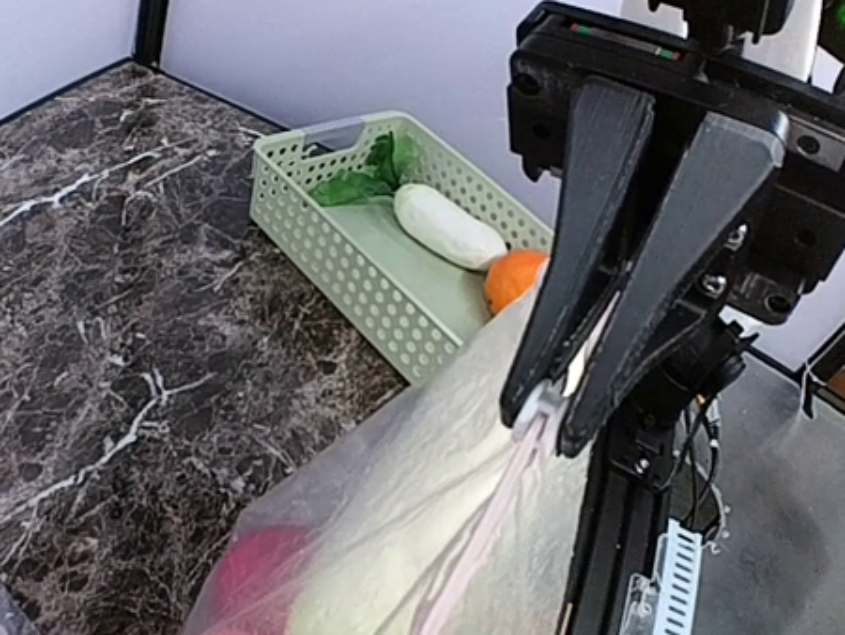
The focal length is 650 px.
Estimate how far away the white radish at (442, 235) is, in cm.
65.0
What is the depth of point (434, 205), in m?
0.64
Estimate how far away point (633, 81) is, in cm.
13.4
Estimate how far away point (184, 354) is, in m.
0.49
